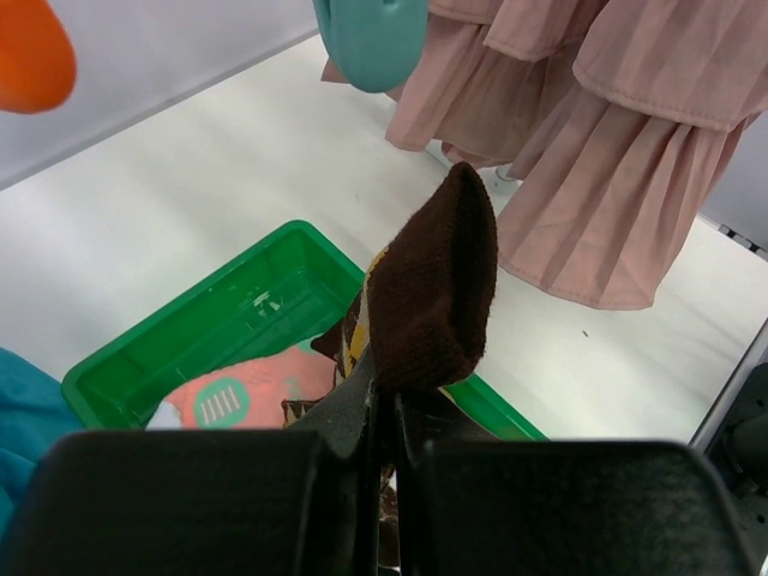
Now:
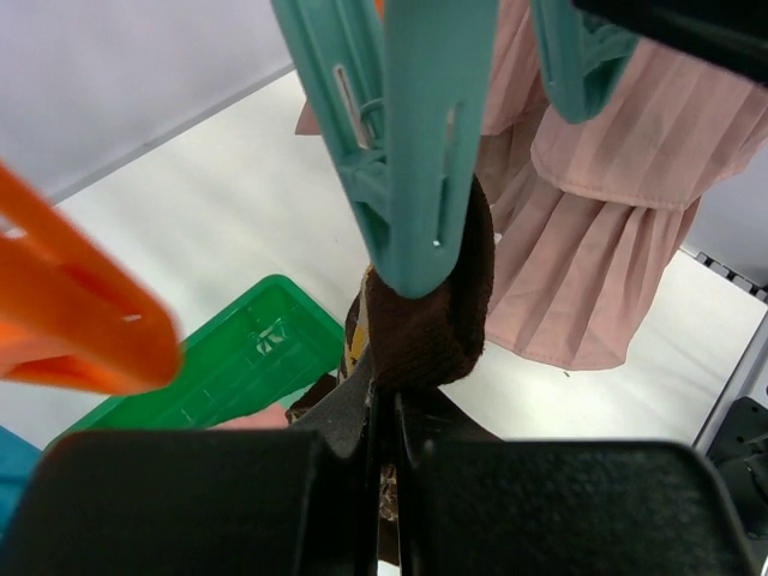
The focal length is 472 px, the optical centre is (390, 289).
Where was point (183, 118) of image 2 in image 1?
[204, 72]
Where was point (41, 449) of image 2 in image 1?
[57, 380]
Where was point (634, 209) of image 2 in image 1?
[678, 127]
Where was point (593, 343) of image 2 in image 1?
[623, 279]
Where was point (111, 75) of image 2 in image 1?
[135, 20]
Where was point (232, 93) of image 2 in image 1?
[254, 49]
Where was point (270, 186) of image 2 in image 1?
[291, 141]
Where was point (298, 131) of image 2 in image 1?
[323, 78]
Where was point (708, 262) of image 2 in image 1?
[731, 234]
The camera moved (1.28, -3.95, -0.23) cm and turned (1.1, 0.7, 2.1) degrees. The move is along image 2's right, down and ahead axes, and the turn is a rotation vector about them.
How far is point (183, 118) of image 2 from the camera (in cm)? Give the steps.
Same point in image 1: (204, 72)
Lens distortion: small
Corrected for the turn = (204, 72) rotated by (-1.1, -0.7, -2.1) degrees = (191, 89)
Disparity in y = 89 - 118 = -29 px
Pixels from centre = 89 - 289 = -200 px
Depth = (focal length × move down - pixels from centre × move ahead) / disparity = (472 × (-3.95) - (-200) × (-0.23)) / (-29) = (-1864.4 - 46) / (-29) = -1910.4 / (-29) = 65.9 cm
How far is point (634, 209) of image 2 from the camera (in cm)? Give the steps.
Same point in image 1: (678, 127)
Lens distortion: small
Corrected for the turn = (678, 127) rotated by (-1.1, -0.7, -2.1) degrees = (662, 128)
Disparity in y = 128 - 209 = -81 px
Pixels from centre = 128 - 289 = -161 px
Depth = (focal length × move down - pixels from centre × move ahead) / disparity = (472 × (-3.95) - (-161) × (-0.23)) / (-81) = (-1864.4 - 37.03) / (-81) = -1901.43 / (-81) = 23.5 cm
